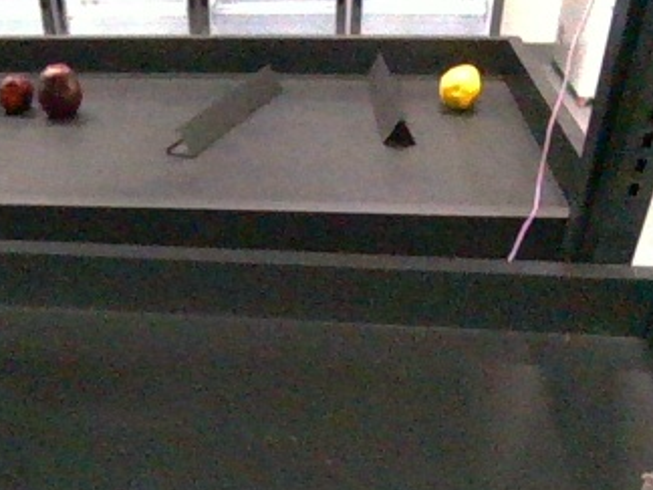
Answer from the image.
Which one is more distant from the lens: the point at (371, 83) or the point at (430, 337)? The point at (371, 83)
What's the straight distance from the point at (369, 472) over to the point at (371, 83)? 985 millimeters
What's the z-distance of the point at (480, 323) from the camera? 864 millimeters
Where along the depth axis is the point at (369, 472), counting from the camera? 672 millimeters
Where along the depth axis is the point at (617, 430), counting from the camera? 739 millimeters
